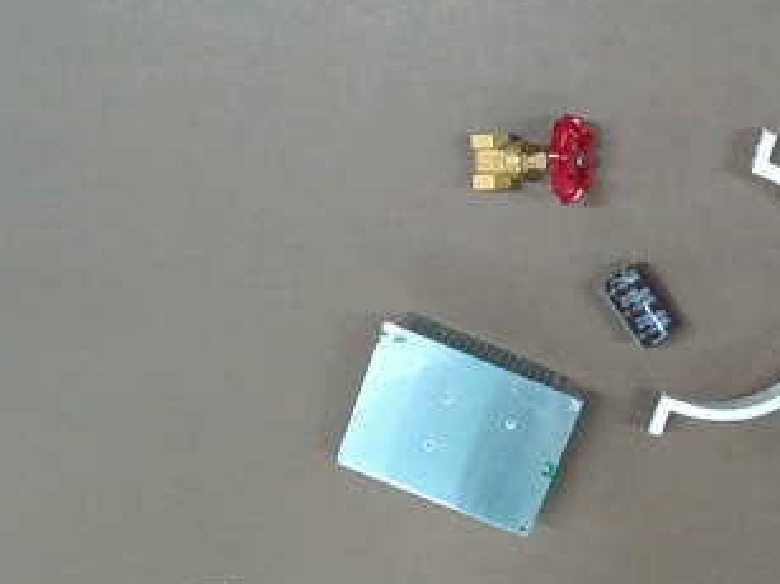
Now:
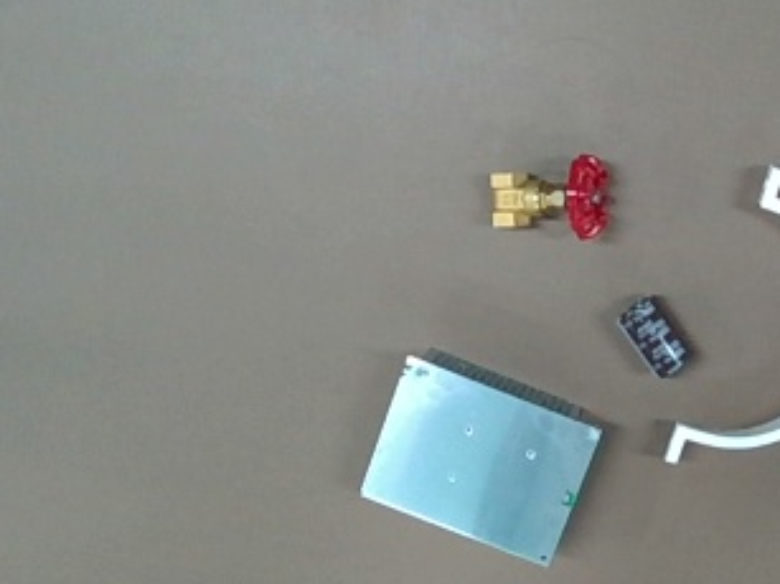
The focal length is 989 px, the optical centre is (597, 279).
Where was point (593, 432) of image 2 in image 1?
[574, 403]
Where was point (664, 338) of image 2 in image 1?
[649, 308]
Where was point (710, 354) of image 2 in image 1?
[696, 323]
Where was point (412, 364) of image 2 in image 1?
[389, 330]
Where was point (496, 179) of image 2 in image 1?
[477, 139]
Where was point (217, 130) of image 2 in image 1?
[186, 84]
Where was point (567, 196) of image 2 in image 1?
[550, 159]
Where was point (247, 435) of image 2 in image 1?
[222, 399]
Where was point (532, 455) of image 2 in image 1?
[511, 425]
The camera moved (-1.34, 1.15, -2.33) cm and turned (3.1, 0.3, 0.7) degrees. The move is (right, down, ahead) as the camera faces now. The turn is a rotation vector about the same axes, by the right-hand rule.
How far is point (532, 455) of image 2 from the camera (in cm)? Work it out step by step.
Same point in image 1: (511, 425)
Lens distortion: small
Without the rotation = (511, 425) rotated by (-3.1, -0.3, -0.7) degrees = (507, 481)
Parallax in y = 481 − 455 = 26 px
Pixels from centre = 481 − 279 = 202 px
Depth = (focal length × move down − pixels from centre × move ahead) / parallax = (989 × 1.15 − 202 × (-2.33)) / 26 = (1137.35 − (-470.66)) / 26 = 1608.01 / 26 = 61.8 cm
